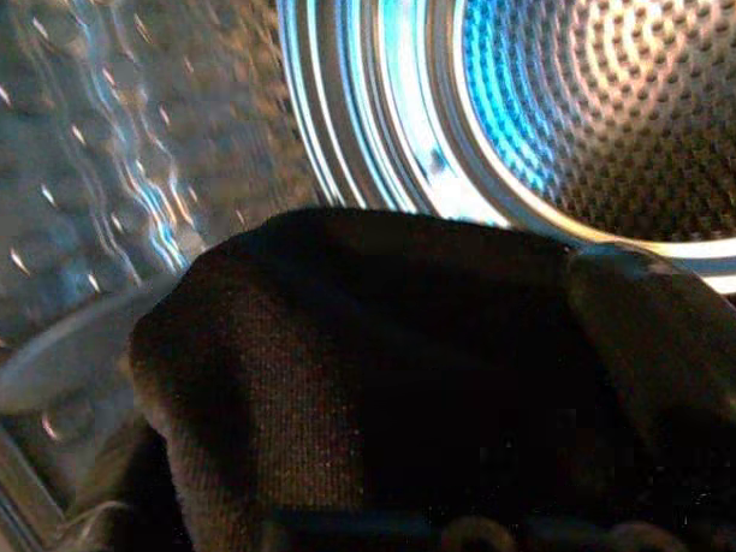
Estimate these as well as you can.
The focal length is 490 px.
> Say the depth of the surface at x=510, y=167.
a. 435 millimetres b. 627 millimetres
a. 435 millimetres
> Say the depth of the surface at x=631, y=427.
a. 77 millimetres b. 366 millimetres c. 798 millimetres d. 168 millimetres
a. 77 millimetres
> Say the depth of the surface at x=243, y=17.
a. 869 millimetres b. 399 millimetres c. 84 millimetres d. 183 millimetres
b. 399 millimetres
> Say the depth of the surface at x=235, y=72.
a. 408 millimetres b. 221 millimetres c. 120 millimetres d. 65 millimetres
a. 408 millimetres
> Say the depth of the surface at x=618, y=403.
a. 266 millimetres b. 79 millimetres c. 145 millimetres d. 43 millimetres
b. 79 millimetres
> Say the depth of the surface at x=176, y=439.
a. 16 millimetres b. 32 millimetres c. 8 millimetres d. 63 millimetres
d. 63 millimetres
